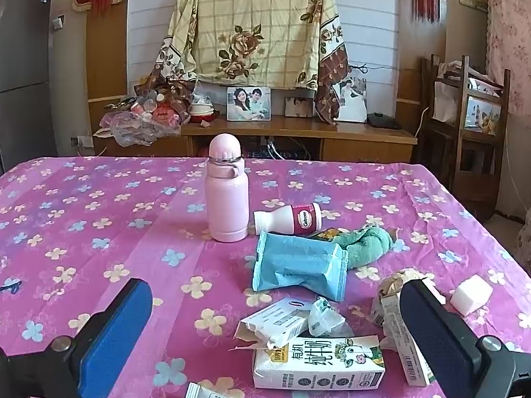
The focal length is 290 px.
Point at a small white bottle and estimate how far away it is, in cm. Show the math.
Pixel: (289, 220)
Edges: (254, 223), (321, 217)
Apparent span = sqrt((321 - 254)**2 + (223 - 217)**2) = 67 px
Real span ~ 11.0 cm
Depth = focal length * real span / apparent span = 290 * 11.0 / 67 = 47.6 cm
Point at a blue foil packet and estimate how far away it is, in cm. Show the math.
Pixel: (286, 260)
Edges: (256, 261), (346, 272)
Apparent span = sqrt((346 - 256)**2 + (272 - 261)**2) = 91 px
Real span ~ 12.2 cm
Depth = focal length * real span / apparent span = 290 * 12.2 / 91 = 38.9 cm
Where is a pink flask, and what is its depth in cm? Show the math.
Pixel: (225, 177)
Edges: (225, 133), (228, 241)
Apparent span = sqrt((228 - 225)**2 + (241 - 133)**2) = 108 px
Real span ~ 17.2 cm
Depth = focal length * real span / apparent span = 290 * 17.2 / 108 = 46.2 cm
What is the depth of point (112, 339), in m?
0.073
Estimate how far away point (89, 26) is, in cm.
145.2
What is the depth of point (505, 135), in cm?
127.6
